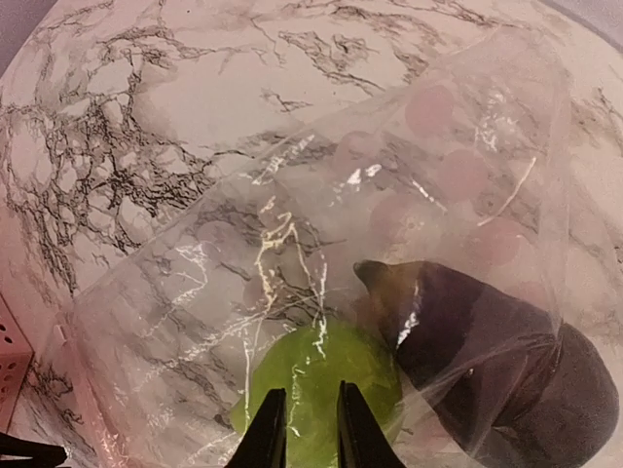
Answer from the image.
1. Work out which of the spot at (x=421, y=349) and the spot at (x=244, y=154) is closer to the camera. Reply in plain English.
The spot at (x=421, y=349) sits closer.
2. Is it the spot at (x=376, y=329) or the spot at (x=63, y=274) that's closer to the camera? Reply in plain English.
The spot at (x=376, y=329) is closest.
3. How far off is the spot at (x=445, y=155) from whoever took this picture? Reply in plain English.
Approximately 18.6 cm.
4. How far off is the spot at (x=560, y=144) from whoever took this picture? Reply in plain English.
17.4 cm.
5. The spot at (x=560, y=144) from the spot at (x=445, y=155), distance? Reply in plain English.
~8.9 cm
